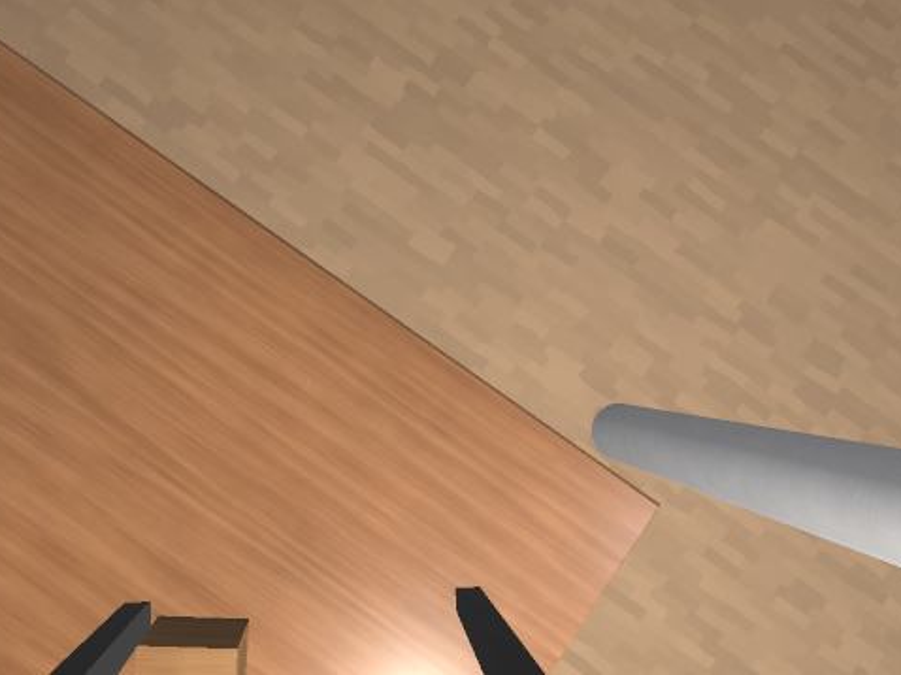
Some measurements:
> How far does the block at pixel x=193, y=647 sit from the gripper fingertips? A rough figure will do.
Approx. 19 cm
